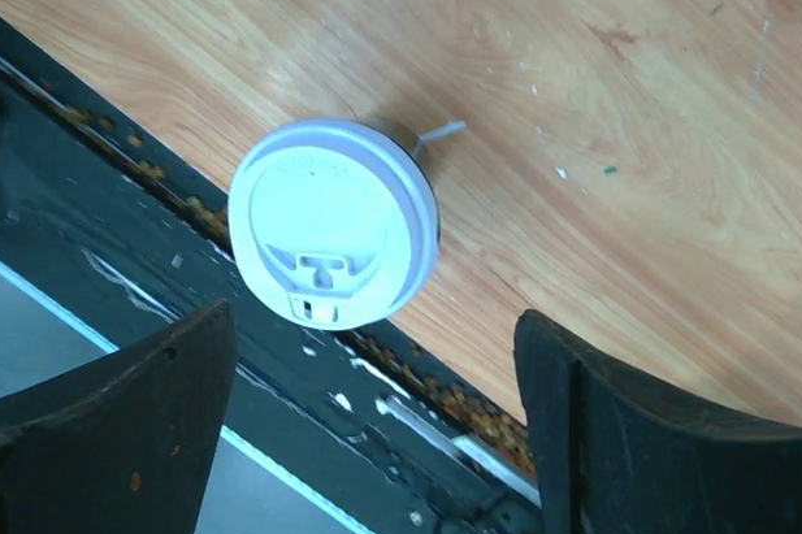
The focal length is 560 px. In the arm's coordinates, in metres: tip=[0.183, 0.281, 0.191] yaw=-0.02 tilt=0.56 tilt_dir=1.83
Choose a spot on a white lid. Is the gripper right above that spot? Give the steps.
White lid: pixel (334, 216)
Going straight down, the gripper lands at: (413, 233)
Error right in the picture ≈ -0.032 m
Error up in the picture ≈ 0.004 m
Picture right, in the arm's axes = (cos(yaw), sin(yaw)) = (cos(-0.02), sin(-0.02)) = (1.000, -0.020)
Picture up, in the arm's axes = (-sin(yaw), cos(yaw)) = (0.020, 1.000)
Move = error right × picture right + error up × picture up = -0.032 × (1.000, -0.020) + 0.004 × (0.020, 1.000) = (-0.032, 0.005) m
New position = tip + move = (0.183, 0.281) + (-0.032, 0.005) = (0.151, 0.286) m
Length of the move = √((-0.032)² + 0.005²) = 0.032 m
Lined up (within 0.02 m)? 0.032 ≥ 0.02, so no
